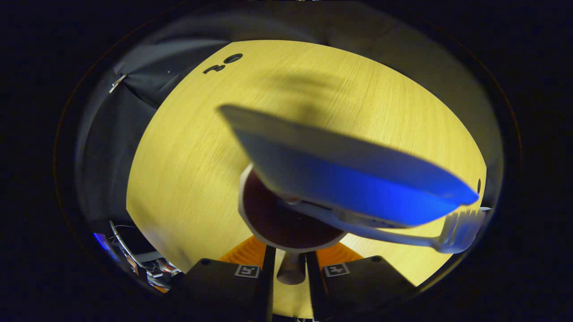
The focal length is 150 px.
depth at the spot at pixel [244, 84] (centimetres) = 24
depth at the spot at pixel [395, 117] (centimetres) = 19
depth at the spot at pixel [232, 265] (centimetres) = 6
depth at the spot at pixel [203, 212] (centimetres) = 20
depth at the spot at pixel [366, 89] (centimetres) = 20
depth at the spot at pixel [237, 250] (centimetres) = 9
